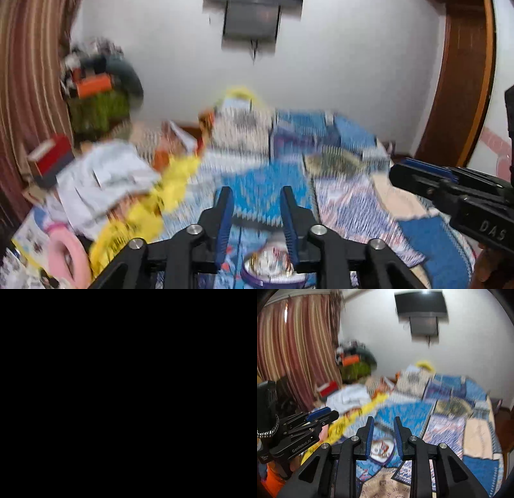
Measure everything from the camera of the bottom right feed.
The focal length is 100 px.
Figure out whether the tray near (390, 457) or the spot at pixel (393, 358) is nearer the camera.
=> The tray near (390, 457).
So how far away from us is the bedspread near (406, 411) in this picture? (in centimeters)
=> 44.2 cm.
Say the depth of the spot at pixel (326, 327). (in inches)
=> 54.0 in.
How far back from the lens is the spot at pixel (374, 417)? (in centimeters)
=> 43.9 cm.
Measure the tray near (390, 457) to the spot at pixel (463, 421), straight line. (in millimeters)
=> 305 mm.
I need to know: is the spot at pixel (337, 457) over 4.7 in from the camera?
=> No.
